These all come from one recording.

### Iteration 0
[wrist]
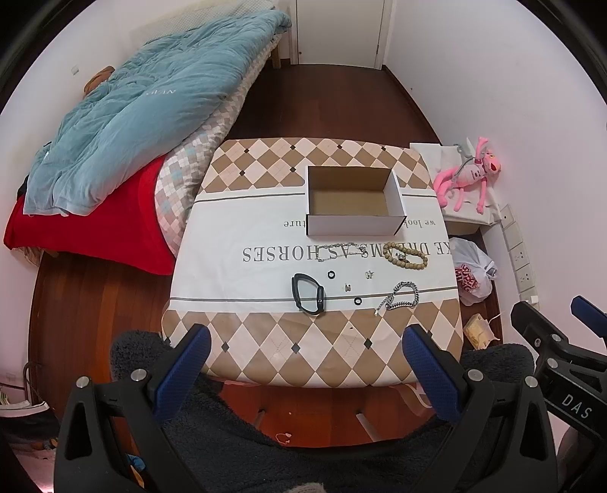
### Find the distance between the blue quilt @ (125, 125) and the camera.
15.0 inches


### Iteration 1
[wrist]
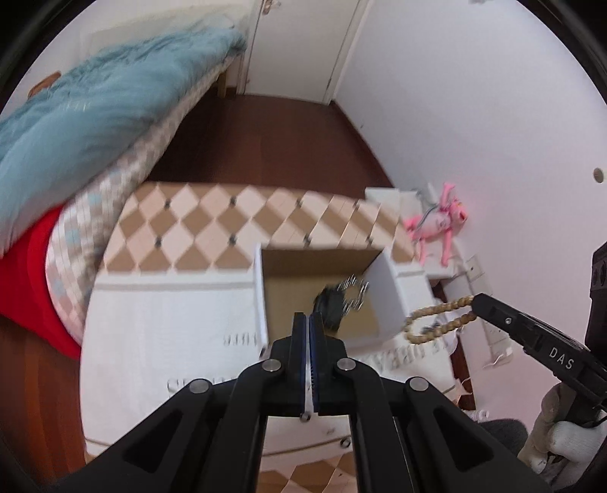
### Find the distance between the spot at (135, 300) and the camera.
10.0 inches

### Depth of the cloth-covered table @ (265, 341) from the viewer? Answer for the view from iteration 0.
14.5 inches

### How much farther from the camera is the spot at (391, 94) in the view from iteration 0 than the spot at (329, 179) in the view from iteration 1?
9.8 inches

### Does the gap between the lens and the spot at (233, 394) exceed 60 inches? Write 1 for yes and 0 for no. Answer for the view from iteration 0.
0

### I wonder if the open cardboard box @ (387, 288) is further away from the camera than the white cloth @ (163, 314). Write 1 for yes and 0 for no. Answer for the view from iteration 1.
1

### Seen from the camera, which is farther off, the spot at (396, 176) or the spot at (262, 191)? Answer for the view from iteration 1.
the spot at (396, 176)

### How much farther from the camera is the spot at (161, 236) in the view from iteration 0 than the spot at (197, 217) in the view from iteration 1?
6.5 inches

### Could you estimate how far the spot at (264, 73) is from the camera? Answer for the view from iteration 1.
64.2 inches

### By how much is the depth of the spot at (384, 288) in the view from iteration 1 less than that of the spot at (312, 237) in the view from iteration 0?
5.2 inches

